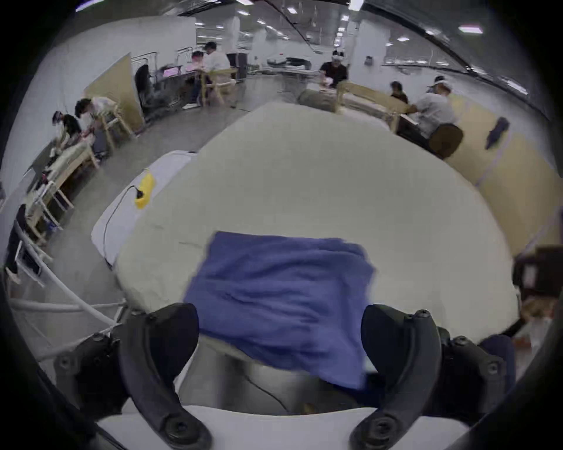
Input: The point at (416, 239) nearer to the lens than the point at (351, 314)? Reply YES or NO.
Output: NO.
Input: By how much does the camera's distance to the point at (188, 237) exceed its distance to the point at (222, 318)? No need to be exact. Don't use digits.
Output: Nine centimetres.
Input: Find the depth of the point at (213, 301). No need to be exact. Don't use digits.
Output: Nineteen centimetres.
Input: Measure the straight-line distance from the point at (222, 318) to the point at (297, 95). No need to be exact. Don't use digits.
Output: Two hundred six centimetres.
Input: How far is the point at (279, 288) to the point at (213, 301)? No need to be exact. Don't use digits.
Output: Nine centimetres.
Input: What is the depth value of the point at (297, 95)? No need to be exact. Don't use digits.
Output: One hundred forty-nine centimetres.
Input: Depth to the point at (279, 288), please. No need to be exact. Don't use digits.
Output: Twenty-one centimetres.
